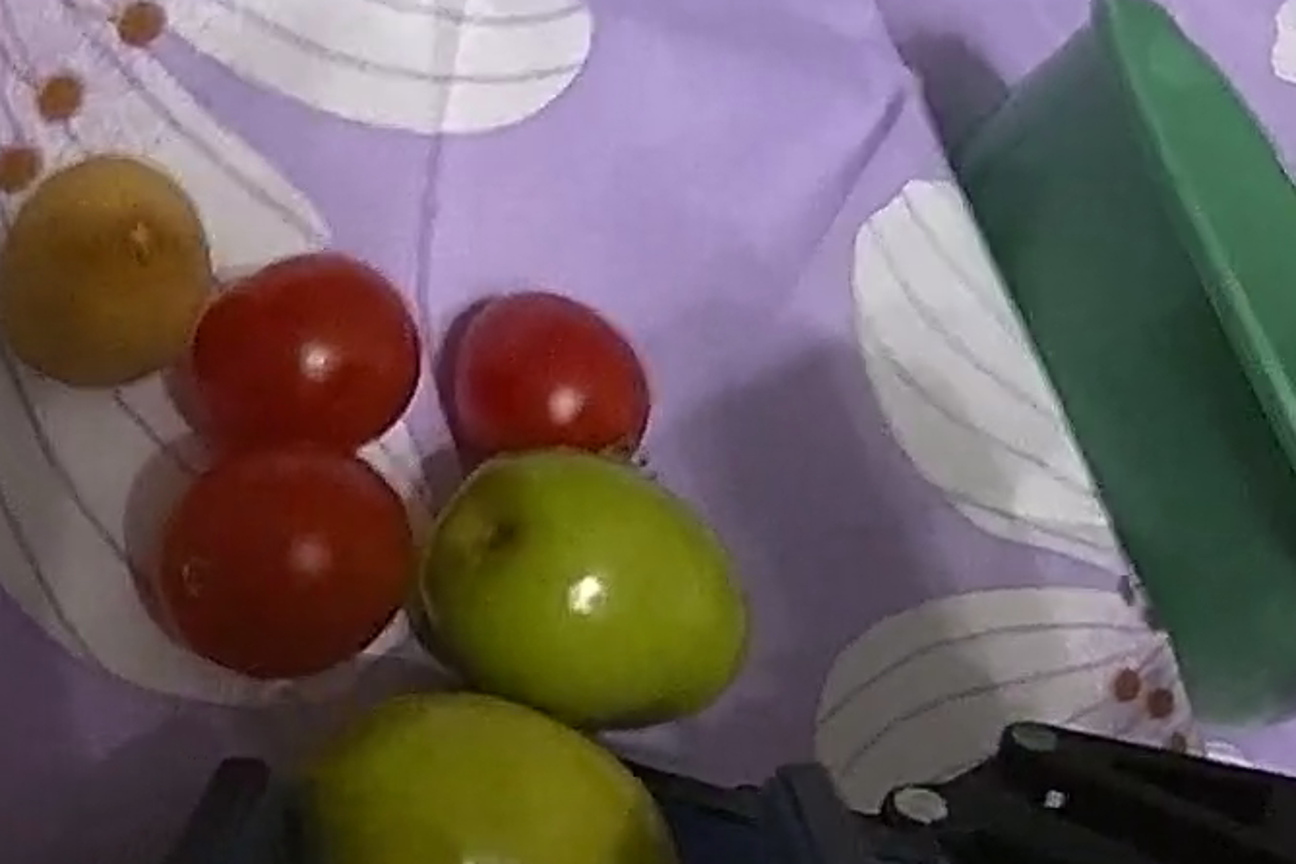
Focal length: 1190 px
> For the green bowl @ (1202, 334) to end up at the yellowish fruit @ (105, 279), does it shift right or left?
[A] left
[B] right
A
> Is the red tomato @ (287, 551) wider than 5cm across?
[A] Yes
[B] No
B
> How does the green bowl @ (1202, 334) compare with the yellowish fruit @ (105, 279) in distance from the camera? Select farther or closer.
[A] farther
[B] closer
A
> Given that the red tomato @ (287, 551) won't move, must the green bowl @ (1202, 334) go left or right to reach it?
[A] left
[B] right
A
> In the camera image, is the green bowl @ (1202, 334) up or down from the red tomato @ (287, 551)?
[A] down
[B] up
B
> Suppose the green bowl @ (1202, 334) doesn't move. Would the red tomato @ (287, 551) have to travel farther from the camera or closer to the camera to reach it?
[A] farther
[B] closer
A
> To drag the red tomato @ (287, 551) across to the yellowish fruit @ (105, 279), does it go up or down in the image?
[A] down
[B] up
B
